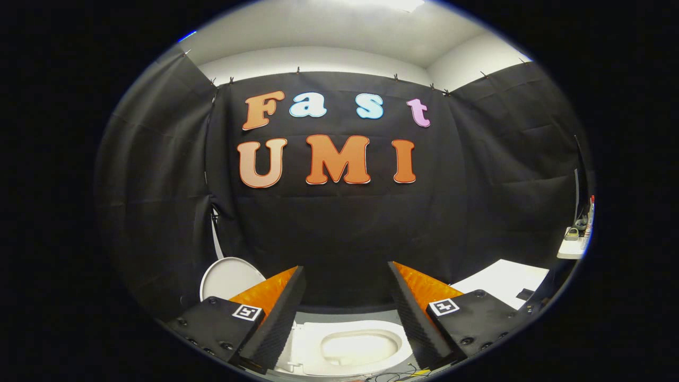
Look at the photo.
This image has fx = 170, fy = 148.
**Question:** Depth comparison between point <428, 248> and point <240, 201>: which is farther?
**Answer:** point <428, 248>

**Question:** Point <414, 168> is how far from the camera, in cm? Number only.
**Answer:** 113.5

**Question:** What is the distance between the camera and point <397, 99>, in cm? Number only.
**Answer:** 110.4

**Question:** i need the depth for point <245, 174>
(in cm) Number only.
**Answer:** 96.8

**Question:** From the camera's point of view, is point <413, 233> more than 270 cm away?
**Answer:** No

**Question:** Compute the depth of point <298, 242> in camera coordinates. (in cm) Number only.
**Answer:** 107.4

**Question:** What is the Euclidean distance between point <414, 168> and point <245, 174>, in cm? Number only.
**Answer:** 112.9

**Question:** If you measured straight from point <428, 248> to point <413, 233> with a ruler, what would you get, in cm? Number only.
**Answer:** 21.6

